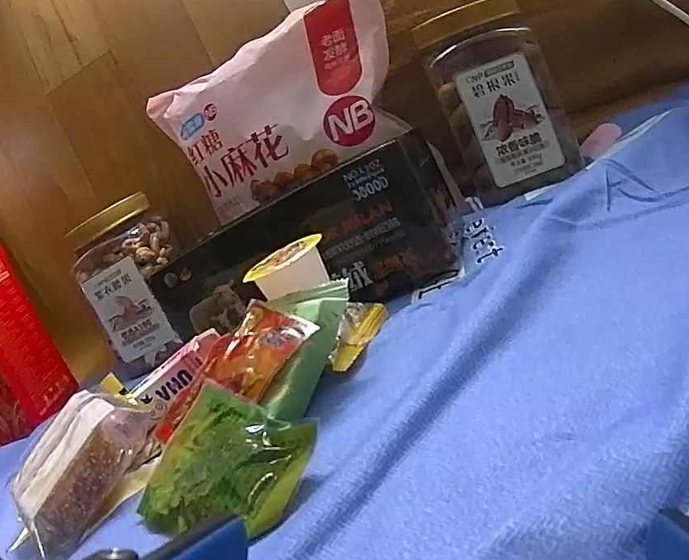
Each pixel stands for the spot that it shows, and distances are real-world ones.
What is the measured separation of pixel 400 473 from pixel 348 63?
38.5cm

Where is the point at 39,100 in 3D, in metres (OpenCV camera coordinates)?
(-0.336, -0.203, 0.586)

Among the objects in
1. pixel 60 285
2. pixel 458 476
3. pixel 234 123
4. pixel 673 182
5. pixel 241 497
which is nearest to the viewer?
pixel 458 476

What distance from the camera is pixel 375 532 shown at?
0.181m

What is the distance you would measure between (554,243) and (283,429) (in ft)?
0.546

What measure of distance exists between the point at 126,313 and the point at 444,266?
0.317m

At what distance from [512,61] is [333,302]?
26.8cm

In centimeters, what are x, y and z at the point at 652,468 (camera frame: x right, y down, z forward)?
(8.0, 4.8, 13.9)

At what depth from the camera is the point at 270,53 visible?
0.500 meters

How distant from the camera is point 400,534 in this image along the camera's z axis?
0.573 ft

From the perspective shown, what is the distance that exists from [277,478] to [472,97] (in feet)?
1.119

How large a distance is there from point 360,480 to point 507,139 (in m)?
0.339

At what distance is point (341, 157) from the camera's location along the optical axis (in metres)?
0.493

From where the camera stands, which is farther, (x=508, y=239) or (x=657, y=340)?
(x=508, y=239)

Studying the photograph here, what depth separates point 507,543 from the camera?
13.9 cm

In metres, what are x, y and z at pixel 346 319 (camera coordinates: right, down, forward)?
(0.001, 0.021, 0.335)

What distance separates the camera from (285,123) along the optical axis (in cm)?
50.2

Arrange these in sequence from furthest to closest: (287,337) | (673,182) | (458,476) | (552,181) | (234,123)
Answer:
(234,123)
(552,181)
(673,182)
(287,337)
(458,476)

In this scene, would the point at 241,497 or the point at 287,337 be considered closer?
the point at 241,497

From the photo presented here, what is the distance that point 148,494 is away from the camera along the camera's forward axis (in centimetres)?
26.1

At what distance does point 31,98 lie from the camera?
1.919ft

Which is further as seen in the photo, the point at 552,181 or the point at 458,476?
the point at 552,181

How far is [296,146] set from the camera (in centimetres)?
50.1
